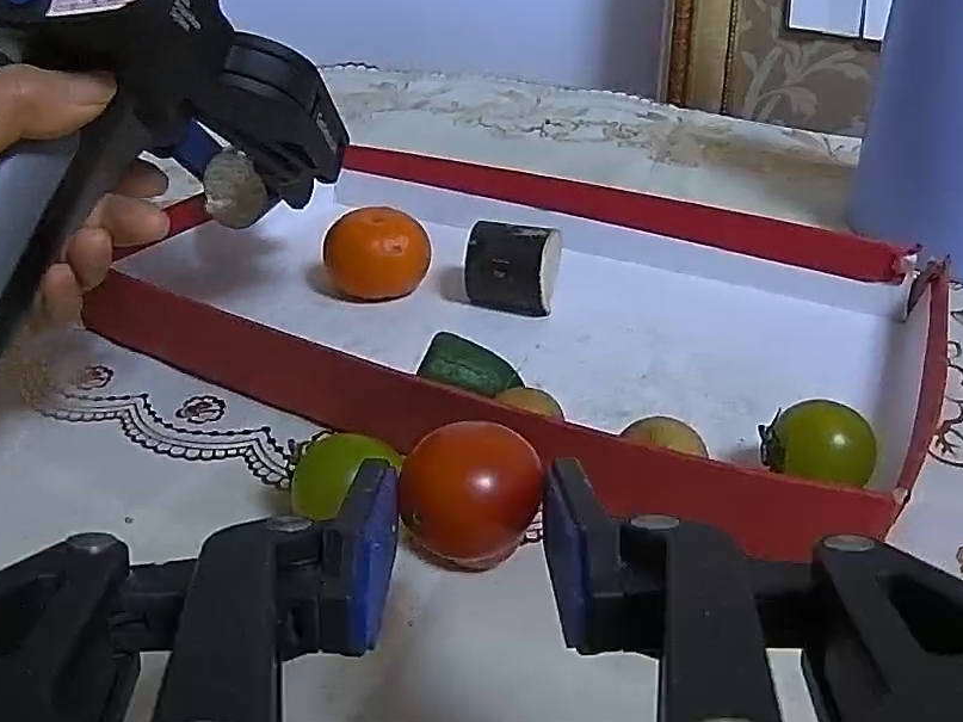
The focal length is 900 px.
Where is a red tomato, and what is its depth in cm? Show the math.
Pixel: (474, 491)
Opposite edges: (457, 568), (481, 420)
Size in the image = sqrt((481 - 457)^2 + (568 - 420)^2) = 150 px
Physical size: about 2.4 cm
Depth = focal length * physical size / size in the image = 900 * 2.4 / 150 = 14.4 cm
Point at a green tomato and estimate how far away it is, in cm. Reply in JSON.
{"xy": [822, 440], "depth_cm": 24.4}
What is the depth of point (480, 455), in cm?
13.6
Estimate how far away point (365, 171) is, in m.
0.481
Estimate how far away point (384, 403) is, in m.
0.273
